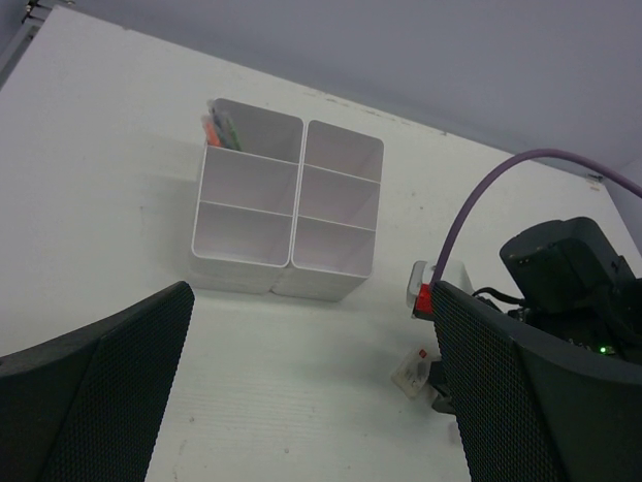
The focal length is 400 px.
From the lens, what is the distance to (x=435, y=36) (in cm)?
64.3

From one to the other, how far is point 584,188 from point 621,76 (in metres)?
0.240

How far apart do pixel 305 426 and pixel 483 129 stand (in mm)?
680

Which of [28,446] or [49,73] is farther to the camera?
[49,73]

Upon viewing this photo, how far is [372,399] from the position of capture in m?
0.433

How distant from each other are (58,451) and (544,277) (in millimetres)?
312

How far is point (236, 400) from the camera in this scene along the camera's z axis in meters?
0.384

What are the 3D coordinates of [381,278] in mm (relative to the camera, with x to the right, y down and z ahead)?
(79, 49, 525)

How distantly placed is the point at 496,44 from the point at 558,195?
0.335 m

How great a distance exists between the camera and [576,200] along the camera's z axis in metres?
0.819

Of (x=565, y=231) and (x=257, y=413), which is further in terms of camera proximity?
(x=257, y=413)

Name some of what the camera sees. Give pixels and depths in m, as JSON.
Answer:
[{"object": "staple box", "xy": [417, 374], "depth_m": 0.457}, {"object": "tray", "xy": [286, 209], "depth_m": 0.429}]

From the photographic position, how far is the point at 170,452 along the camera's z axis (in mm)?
343

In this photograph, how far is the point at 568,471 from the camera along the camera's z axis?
71 millimetres

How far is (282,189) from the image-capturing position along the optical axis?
44.3cm

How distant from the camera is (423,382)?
1.506ft

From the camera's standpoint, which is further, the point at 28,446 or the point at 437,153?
the point at 437,153

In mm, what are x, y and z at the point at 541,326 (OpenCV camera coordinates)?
(181, 70, 324)
